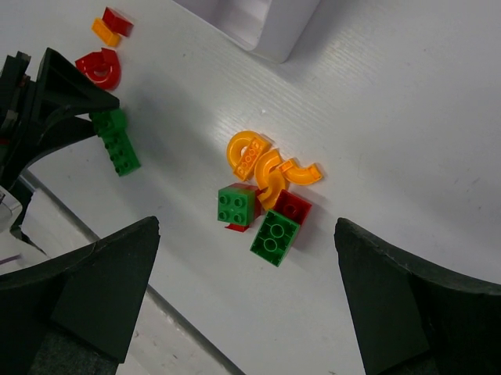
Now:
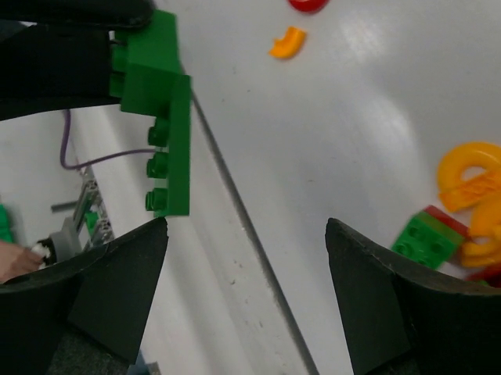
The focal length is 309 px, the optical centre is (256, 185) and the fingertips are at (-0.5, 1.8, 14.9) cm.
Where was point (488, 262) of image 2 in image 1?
[274, 200]
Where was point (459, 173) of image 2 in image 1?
[237, 154]
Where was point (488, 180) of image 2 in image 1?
[251, 151]
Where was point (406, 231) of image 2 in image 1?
[219, 201]
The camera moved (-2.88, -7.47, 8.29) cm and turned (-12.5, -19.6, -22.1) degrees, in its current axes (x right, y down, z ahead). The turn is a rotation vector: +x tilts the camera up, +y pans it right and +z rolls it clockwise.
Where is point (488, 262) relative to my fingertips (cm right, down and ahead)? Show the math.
Same point in image 1: (274, 200)
Lens distortion: small
Corrected for the turn = (274, 200) rotated by (12.5, 19.6, 22.1) degrees = (391, 160)
Disparity in y = 160 − 262 = -102 px
Pixels from centre = 160 − 185 = -25 px
Depth = (focal length × move down − pixels from centre × move ahead) ÷ disparity = (309 × (-7.47) − (-25) × 8.29) ÷ (-102) = (-2308.23 − (-207.25)) ÷ (-102) = -2100.98 ÷ (-102) = 20.6 cm
Right of the camera ≈ 15.7 cm
Down from the camera ≈ 5.2 cm
Offset = (right, down, depth) − fingertips = (15.7, 5.2, 20.6) − (-0.5, 1.8, 14.9) = (16.2, 3.4, 5.7) cm
Between the fingers? no
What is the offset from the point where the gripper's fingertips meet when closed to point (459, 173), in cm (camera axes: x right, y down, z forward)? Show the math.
Same point in image 1: (237, 154)
Lens distortion: small
Corrected for the turn = (237, 154) rotated by (12.5, 19.6, 22.1) degrees = (373, 97)
Disparity in x = 373 − 459 = -86 px
Pixels from centre = 373 − 256 = 117 px
Depth = (focal length × move right − pixels from centre × move ahead) ÷ disparity = (309 × (-2.88) − 117 × 8.29) ÷ (-86) = (-889.92 − 969.93) ÷ (-86) = -1859.85 ÷ (-86) = 21.6 cm
Right of the camera = (x − centre x) × depth ÷ focal length = (459 − 256) × 21.6 ÷ 309 = 14.2 cm
Down from the camera = (y − centre y) × depth ÷ focal length = (173 − 185) × 21.6 ÷ 309 = -0.8 cm
Offset = (right, down, depth) − fingertips = (14.2, -0.8, 21.6) − (-0.5, 1.8, 14.9) = (14.7, -2.6, 6.7) cm
Between the fingers? no
